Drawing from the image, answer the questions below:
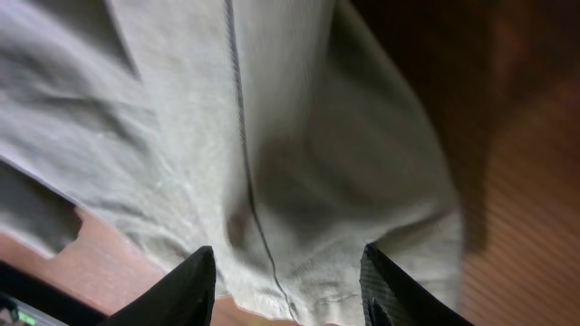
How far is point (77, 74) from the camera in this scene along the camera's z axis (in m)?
0.117

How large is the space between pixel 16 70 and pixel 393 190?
15.9 centimetres

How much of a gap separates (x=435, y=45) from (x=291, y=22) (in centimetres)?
4.0

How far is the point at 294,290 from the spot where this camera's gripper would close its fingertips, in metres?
0.070

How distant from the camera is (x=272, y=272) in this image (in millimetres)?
149

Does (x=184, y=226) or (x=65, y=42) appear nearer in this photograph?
(x=65, y=42)

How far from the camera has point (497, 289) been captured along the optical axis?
0.417 ft

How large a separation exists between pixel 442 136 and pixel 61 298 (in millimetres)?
361

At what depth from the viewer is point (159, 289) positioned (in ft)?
0.213

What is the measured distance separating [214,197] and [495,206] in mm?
109

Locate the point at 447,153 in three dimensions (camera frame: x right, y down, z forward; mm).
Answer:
(53, -3, 97)

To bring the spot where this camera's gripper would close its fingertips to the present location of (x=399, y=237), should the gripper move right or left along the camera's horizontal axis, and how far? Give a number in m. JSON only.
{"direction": "right", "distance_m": 0.047}

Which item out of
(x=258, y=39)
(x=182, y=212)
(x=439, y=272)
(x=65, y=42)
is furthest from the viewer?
(x=182, y=212)

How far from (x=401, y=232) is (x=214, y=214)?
0.082 m

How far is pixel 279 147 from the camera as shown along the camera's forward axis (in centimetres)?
10.5

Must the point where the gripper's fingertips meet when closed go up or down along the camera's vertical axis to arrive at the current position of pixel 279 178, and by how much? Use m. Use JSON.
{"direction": "up", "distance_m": 0.028}

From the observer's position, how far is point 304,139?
10.3cm

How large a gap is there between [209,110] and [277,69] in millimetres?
32

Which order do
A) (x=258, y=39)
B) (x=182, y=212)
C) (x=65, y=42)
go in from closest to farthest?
1. (x=258, y=39)
2. (x=65, y=42)
3. (x=182, y=212)

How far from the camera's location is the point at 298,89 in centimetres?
9.1

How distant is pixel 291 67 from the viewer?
8.7 cm

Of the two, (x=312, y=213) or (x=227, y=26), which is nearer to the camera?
(x=227, y=26)

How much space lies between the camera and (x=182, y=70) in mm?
100

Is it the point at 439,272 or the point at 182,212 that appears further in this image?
the point at 182,212

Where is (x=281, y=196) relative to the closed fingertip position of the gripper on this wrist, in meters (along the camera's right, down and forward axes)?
(-0.002, -0.021, 0.024)

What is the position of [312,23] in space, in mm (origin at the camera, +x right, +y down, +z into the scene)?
(7, -37, 79)

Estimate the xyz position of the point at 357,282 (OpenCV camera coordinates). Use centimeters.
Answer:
(3.5, 6.0, 14.4)
